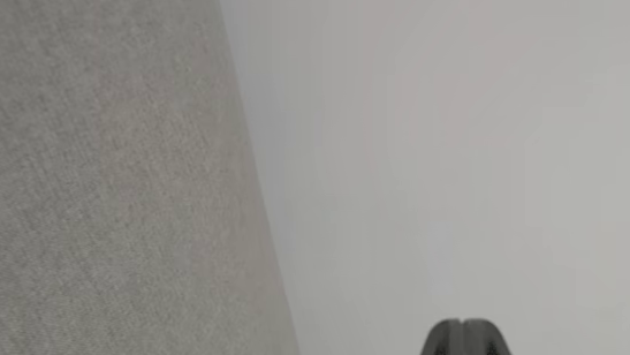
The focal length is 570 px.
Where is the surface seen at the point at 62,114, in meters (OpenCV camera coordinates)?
(-0.087, -0.021, 0.235)

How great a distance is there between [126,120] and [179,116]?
0.04 metres

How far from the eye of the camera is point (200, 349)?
0.31m

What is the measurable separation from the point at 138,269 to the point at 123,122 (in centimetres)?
6.2

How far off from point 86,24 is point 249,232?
0.17 metres

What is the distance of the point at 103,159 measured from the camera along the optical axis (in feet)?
0.83

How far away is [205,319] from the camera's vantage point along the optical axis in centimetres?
32.1

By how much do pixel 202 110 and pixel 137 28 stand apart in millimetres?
63

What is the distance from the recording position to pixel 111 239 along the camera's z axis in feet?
0.83

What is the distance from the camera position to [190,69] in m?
0.34

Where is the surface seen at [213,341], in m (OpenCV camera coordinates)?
(-0.054, 0.090, 0.326)

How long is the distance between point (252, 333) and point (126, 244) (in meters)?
0.14

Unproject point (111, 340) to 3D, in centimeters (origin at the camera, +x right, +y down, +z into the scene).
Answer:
(-7.9, 6.5, 24.4)

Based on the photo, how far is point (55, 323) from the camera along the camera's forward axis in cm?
21.9

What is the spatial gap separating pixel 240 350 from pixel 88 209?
0.501ft

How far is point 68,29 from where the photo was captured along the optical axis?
24.4 centimetres

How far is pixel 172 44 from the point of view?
0.32 m

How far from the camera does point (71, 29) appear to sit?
0.810 ft
